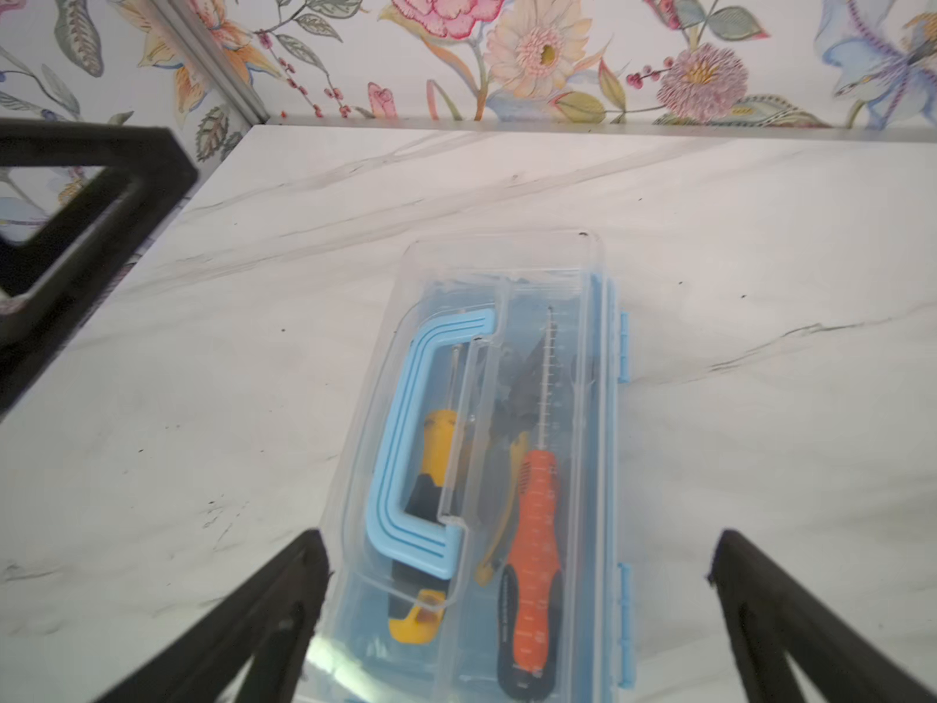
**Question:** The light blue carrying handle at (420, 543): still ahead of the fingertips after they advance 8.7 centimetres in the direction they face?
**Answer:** no

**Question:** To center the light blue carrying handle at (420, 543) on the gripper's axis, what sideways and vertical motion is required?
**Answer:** left by 4.4 centimetres, then down by 8.2 centimetres

